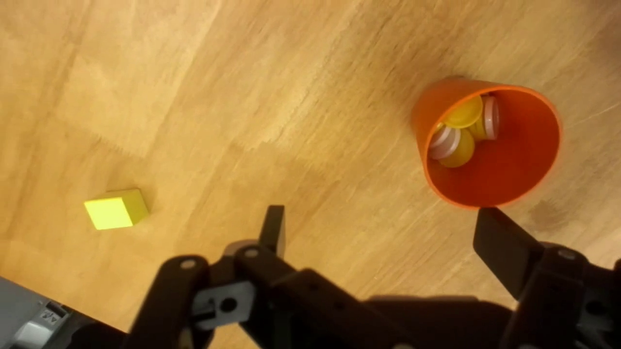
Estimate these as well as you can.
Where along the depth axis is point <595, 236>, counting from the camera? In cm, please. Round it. 33
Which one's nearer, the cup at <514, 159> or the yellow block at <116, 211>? cup
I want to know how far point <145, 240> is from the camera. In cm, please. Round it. 35
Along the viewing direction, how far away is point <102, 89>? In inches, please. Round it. 11
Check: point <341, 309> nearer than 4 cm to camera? nope
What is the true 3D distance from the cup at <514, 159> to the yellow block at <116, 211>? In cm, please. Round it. 31
